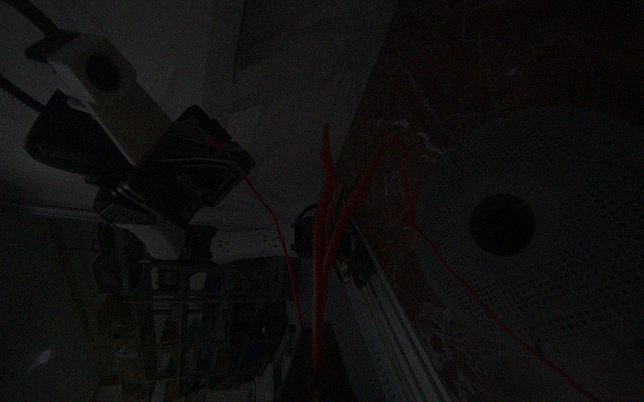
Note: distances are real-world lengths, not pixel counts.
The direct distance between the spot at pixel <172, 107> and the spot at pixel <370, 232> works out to 60 centimeters.
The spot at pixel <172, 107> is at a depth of 61 centimeters.
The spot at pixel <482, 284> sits 22 centimeters from the camera.
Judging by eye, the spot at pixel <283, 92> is 65 centimeters from the camera.
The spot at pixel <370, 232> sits 51 centimeters from the camera.
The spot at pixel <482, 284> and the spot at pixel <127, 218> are 42 centimeters apart.
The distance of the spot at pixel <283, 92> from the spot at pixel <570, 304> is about 67 centimeters.
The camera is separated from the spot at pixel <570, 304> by 16 centimeters.
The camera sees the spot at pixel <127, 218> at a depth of 30 centimeters.
